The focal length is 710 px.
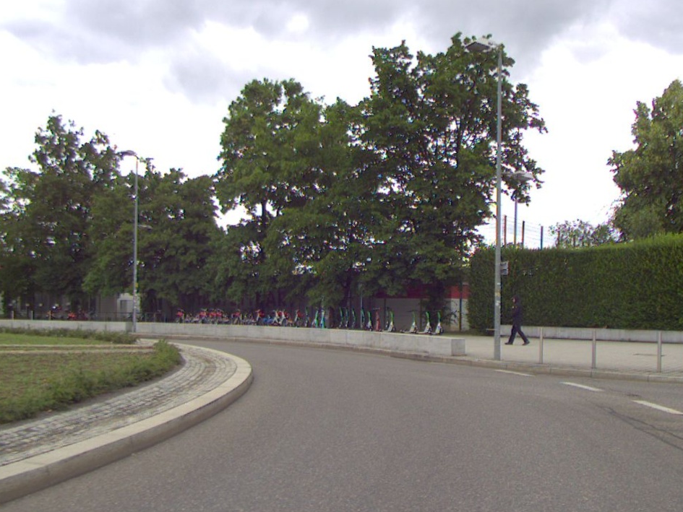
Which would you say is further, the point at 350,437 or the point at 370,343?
the point at 370,343

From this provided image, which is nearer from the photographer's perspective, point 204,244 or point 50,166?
point 204,244

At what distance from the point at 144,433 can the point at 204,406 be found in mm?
1824

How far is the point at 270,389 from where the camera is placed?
1070 cm

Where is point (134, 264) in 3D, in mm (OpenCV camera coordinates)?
(-13870, 550, 47456)

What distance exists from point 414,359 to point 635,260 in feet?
47.7

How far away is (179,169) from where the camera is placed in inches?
2089

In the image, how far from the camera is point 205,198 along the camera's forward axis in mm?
49291

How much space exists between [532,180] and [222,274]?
1976 centimetres

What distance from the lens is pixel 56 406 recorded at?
767cm

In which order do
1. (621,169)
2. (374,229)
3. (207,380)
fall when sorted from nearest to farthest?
(207,380)
(374,229)
(621,169)

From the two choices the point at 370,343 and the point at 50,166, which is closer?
the point at 370,343

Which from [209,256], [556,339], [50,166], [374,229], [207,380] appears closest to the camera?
[207,380]

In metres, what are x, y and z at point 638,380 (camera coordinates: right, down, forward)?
(5.97, 2.42, 14.34)

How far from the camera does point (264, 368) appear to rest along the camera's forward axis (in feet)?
46.1

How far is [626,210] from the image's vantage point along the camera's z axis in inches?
1602

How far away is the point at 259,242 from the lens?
151 ft

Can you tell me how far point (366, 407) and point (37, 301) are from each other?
65.0 m

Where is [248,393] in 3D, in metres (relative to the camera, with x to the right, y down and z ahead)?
(-1.37, 1.93, 10.26)

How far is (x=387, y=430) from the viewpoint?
7.87 metres

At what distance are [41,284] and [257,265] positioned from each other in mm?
25119

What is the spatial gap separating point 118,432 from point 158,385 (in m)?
3.38

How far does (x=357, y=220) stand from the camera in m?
42.0
